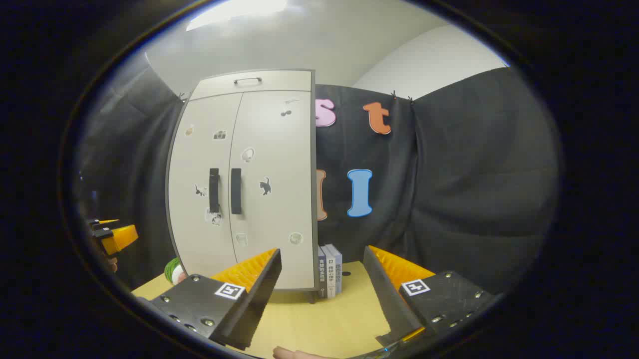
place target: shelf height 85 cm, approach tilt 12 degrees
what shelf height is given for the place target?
85 cm
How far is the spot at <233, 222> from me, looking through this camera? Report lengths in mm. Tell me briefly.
Somewhere near 450 mm.
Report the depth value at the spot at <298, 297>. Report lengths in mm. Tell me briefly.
About 580 mm from the camera.
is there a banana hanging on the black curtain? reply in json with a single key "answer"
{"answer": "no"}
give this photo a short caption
pale cabinet beside letters on black cloth
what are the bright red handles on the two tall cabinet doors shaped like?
the handles are actually black, and they're upright bars.
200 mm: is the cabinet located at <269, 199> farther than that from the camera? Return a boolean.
true
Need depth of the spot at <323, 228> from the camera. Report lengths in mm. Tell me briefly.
Roughly 940 mm from the viewpoint.
